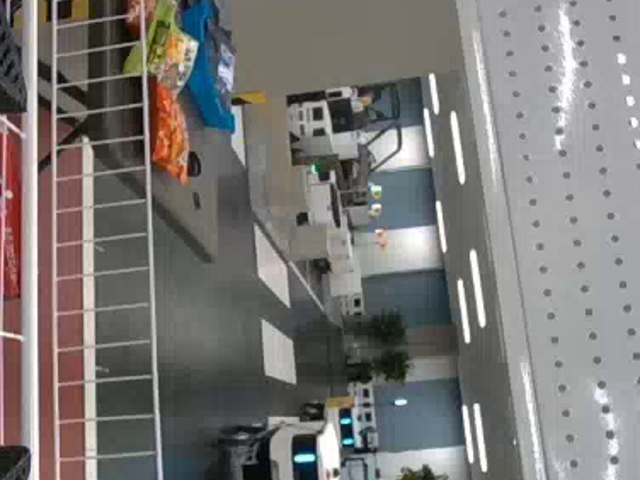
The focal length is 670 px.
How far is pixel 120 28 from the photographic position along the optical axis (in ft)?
4.221

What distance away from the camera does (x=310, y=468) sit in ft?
13.583

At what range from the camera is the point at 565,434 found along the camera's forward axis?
0.432m

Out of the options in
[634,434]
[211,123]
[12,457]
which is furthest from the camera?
[211,123]

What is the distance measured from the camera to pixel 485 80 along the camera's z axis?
49.6 centimetres

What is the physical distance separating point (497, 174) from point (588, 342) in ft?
0.426

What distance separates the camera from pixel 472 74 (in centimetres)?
49.8

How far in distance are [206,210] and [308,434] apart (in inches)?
109.63

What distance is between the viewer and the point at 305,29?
7.367 ft

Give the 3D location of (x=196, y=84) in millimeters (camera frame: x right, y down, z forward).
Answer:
(-313, -394, 1710)

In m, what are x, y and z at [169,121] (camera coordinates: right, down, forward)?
(-0.295, -0.231, 1.317)

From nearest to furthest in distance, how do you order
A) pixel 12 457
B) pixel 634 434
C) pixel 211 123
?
pixel 12 457 → pixel 634 434 → pixel 211 123

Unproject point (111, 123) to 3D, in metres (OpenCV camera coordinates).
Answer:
(-0.376, -0.210, 1.206)

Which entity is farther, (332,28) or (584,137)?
(332,28)

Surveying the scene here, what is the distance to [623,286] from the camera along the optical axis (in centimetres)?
45.2

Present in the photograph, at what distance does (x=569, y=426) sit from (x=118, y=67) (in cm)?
107.7

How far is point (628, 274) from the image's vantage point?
17.85 inches

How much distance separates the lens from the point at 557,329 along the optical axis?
449mm

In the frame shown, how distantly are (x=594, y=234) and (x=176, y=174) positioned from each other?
1.110m

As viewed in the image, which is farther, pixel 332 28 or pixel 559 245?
pixel 332 28

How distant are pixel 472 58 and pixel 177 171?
39.69 inches

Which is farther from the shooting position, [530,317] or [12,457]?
[530,317]

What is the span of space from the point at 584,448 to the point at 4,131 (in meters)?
0.475
